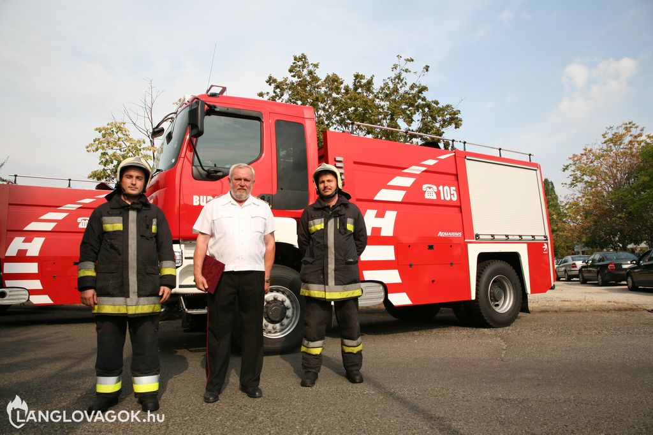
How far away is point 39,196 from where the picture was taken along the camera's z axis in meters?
9.57

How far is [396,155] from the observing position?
6453 mm

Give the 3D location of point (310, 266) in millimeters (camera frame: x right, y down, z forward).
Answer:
(-140, 436, 4188)

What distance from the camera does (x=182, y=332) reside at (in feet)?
24.8

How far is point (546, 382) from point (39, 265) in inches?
355

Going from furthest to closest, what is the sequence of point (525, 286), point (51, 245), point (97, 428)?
point (51, 245) > point (525, 286) > point (97, 428)

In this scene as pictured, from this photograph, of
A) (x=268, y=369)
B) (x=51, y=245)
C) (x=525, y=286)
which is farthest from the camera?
(x=51, y=245)

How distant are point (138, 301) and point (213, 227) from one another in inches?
31.9

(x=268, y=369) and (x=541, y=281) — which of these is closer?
(x=268, y=369)

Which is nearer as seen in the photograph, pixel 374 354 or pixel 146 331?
pixel 146 331

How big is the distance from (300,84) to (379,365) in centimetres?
1473

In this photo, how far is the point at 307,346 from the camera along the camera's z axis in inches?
161

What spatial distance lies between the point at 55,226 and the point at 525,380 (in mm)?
9142

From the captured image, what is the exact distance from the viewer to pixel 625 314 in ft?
27.6

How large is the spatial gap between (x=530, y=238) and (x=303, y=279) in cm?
516

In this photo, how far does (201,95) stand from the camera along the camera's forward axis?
541 cm

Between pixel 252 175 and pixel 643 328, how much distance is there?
20.4 feet

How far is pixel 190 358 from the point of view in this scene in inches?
204

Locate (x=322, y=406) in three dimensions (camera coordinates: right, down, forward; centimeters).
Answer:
(-3, 136, 337)

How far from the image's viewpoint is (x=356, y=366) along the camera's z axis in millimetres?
4090

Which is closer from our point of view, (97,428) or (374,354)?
(97,428)

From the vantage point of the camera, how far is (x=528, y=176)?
824cm

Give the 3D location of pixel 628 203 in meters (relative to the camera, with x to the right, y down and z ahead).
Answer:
(18.91, -0.90, 29.34)
